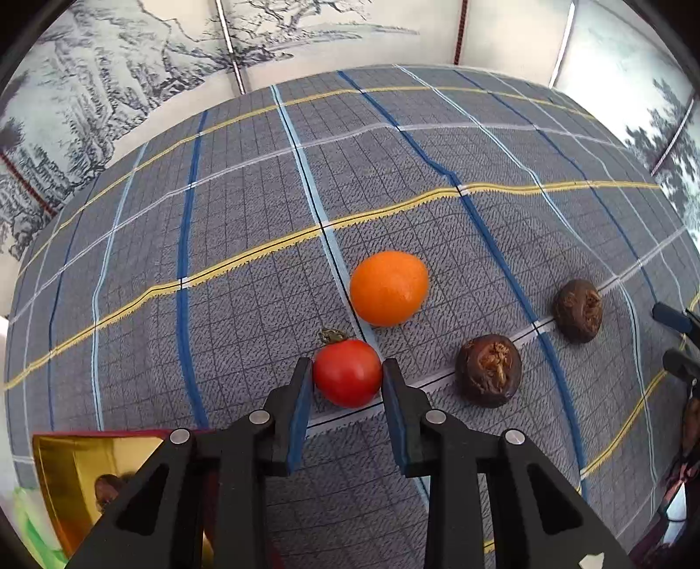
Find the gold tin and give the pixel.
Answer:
(84, 459)

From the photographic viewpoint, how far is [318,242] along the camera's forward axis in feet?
0.55

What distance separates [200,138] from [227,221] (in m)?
0.17

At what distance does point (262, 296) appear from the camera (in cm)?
15.4

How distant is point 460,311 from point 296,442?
11.3cm

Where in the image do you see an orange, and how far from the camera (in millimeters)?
[389, 287], 121 millimeters

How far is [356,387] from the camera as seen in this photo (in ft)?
0.35

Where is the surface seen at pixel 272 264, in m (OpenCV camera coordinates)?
(-0.047, -0.020, 0.162)

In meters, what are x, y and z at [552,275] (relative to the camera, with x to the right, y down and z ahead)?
(0.145, -0.015, 0.151)

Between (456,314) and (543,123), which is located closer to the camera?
(456,314)

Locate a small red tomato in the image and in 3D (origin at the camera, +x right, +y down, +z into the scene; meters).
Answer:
[348,372], at (0.000, 0.031, 0.107)

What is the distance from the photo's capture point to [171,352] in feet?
0.46

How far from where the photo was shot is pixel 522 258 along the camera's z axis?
6.19 inches

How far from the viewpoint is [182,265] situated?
0.547 ft

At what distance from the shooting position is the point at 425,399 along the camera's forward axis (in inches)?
3.47

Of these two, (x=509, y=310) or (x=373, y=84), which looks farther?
(x=373, y=84)

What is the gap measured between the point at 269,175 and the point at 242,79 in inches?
14.57

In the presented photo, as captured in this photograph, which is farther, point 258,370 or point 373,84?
point 373,84

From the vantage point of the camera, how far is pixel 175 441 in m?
0.06

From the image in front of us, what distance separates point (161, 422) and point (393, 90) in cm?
41.0
